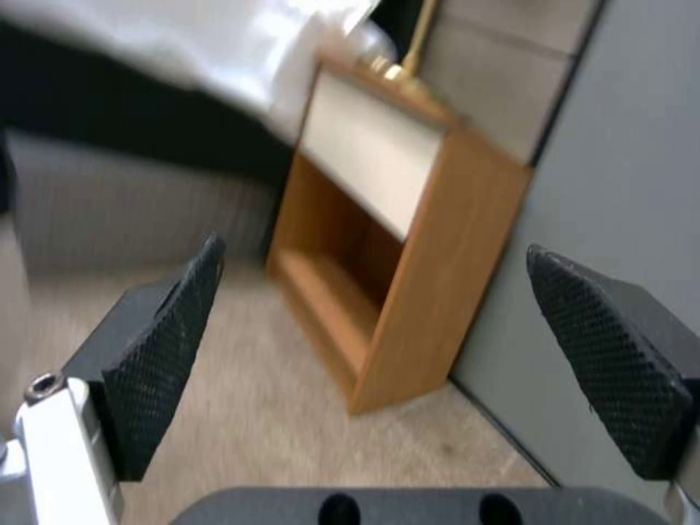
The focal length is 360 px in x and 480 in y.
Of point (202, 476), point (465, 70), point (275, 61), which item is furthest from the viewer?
point (465, 70)

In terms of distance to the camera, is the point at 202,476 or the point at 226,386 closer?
the point at 202,476

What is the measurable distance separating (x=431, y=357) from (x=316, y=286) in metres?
0.274

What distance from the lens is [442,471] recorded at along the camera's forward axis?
632mm

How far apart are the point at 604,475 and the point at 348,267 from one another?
63.9 cm

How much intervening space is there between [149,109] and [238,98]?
14.9cm

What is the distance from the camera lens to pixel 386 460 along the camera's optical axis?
23.27 inches

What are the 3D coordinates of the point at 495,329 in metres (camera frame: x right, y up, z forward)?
(0.335, -0.115, 0.819)

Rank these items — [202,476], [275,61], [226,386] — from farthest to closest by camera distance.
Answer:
1. [275,61]
2. [226,386]
3. [202,476]

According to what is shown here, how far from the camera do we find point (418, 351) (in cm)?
70.6

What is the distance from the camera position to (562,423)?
0.728 m

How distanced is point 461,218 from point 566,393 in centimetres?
37.5

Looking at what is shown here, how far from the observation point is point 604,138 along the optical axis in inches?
26.52

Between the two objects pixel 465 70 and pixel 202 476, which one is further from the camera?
pixel 465 70

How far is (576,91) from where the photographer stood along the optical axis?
702 mm

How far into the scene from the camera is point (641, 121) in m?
0.636

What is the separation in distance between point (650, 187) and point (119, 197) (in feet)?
3.070

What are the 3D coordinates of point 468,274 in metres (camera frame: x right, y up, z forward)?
(0.234, -0.017, 0.706)

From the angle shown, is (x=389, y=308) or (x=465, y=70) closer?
(x=389, y=308)

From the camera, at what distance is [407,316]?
0.632 meters

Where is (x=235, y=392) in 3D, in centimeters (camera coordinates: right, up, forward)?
(-17.9, -15.2, 55.5)

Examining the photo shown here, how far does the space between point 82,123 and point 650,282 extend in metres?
0.974

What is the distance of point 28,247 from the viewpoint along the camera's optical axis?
0.545 m
